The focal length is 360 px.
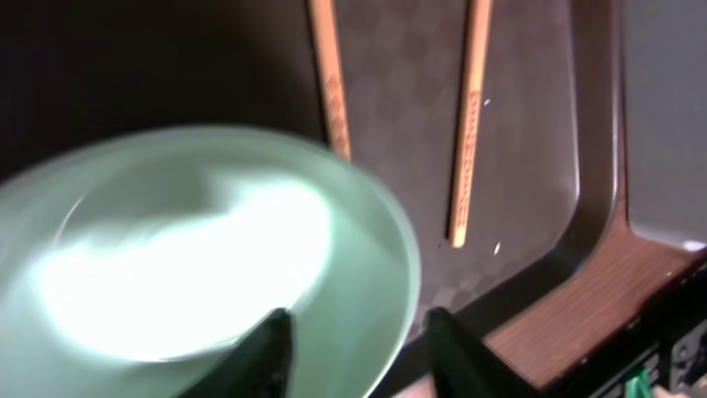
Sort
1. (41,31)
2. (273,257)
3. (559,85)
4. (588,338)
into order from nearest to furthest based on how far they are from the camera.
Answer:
(41,31), (273,257), (559,85), (588,338)

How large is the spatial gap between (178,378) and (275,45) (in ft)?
0.403

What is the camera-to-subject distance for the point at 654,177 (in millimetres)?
207

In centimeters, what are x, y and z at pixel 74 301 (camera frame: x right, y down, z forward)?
(-8.8, 3.2, 11.1)

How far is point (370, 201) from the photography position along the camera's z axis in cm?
12.2

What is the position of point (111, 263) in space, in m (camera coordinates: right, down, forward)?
(-0.077, 0.020, 0.112)

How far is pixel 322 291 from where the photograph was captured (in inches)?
5.54

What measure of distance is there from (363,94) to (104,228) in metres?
0.097

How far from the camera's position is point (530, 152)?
0.179 metres

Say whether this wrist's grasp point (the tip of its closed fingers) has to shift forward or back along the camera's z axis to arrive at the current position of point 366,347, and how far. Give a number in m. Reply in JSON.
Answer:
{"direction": "forward", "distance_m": 0.034}

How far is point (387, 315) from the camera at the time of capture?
0.127 meters

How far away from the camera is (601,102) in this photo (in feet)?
0.588

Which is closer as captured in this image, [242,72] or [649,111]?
[242,72]

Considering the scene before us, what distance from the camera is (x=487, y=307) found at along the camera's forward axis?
7.75 inches

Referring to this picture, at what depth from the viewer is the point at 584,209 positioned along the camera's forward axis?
205mm

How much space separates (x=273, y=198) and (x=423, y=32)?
85 mm

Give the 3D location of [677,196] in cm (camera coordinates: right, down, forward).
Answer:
(18.3, -0.2, 20.3)

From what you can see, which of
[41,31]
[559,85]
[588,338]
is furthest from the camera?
[588,338]

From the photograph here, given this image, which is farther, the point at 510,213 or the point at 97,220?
the point at 510,213

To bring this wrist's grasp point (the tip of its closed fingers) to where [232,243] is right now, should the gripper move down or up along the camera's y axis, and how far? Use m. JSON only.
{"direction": "up", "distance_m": 0.018}

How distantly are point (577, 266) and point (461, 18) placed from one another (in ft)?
0.504

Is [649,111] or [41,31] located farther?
[649,111]

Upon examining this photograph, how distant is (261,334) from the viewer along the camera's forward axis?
0.255 feet

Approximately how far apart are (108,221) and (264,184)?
0.155 ft

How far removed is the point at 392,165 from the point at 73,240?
11.2cm

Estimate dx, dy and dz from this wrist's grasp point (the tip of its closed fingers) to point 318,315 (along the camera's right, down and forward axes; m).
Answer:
(-0.014, 0.011, 0.044)

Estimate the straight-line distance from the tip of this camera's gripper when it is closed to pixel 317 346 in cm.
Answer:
4.8
